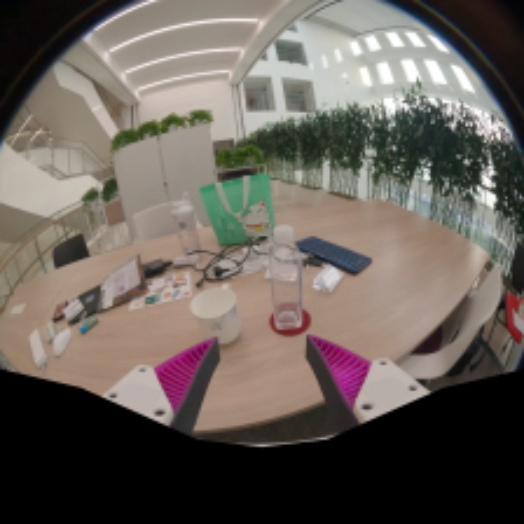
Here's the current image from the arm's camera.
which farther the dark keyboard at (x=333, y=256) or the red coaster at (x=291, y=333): the dark keyboard
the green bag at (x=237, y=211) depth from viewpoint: 75.9 cm
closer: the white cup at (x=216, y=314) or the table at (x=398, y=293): the white cup
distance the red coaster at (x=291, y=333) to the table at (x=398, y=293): 31.6 cm
